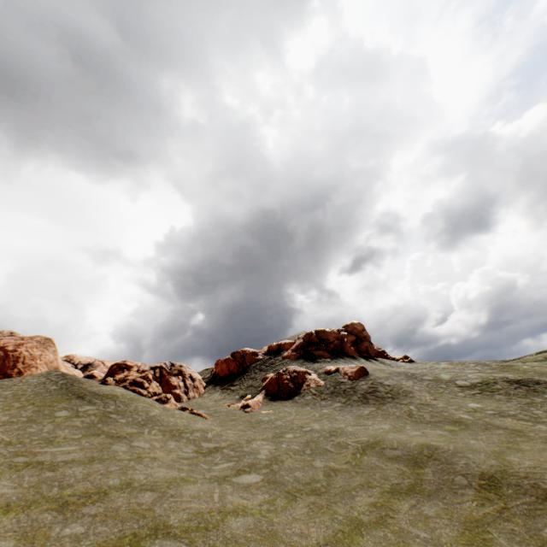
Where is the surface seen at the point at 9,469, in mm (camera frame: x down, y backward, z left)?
(8074, -11258, 10853)

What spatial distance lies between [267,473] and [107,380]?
2015 centimetres

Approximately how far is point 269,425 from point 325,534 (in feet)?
43.6

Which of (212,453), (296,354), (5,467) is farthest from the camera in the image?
(296,354)

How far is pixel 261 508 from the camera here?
431 inches

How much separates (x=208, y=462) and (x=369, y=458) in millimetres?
9002

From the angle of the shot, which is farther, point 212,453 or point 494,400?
point 494,400

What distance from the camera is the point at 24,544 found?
25.2 feet

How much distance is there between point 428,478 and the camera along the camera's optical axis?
13.0 metres

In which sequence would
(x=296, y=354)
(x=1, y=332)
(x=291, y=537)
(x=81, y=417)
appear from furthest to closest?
(x=1, y=332)
(x=296, y=354)
(x=81, y=417)
(x=291, y=537)

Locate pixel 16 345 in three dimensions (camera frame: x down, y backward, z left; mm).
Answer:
(7848, -29719, 27908)

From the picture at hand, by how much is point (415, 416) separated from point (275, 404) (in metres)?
13.3

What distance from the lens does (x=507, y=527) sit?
955cm

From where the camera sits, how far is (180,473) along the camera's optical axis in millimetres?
13242

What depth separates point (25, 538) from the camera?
7910mm

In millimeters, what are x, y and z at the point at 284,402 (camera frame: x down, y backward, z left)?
(13574, -28672, -1120)

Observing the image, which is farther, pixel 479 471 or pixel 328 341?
pixel 328 341

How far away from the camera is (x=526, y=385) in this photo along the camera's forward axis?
26.6 m

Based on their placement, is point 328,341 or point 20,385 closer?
point 20,385

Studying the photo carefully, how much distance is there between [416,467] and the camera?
45.7 ft

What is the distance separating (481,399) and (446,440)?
449 inches

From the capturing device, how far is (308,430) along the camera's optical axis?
20.4 meters

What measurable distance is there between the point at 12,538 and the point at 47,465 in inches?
194
